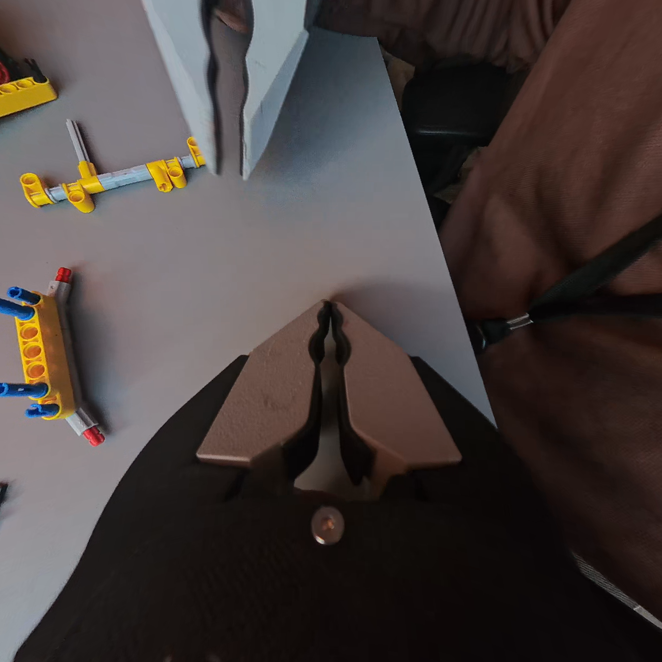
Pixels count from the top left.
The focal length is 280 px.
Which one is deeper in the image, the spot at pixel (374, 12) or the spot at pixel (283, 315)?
Measured from the camera, the farther of the spot at pixel (283, 315) and the spot at pixel (374, 12) is the spot at pixel (374, 12).
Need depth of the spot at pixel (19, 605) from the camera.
The spot at pixel (19, 605) lies at roughly 10.6 centimetres from the camera.
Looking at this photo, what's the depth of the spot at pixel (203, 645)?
Measured from the camera, the spot at pixel (203, 645) is 3.8 centimetres away.
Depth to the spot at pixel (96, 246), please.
The depth of the spot at pixel (96, 246) is 14.2 centimetres.
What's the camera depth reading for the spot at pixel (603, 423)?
The spot at pixel (603, 423) sits 13.5 centimetres from the camera.
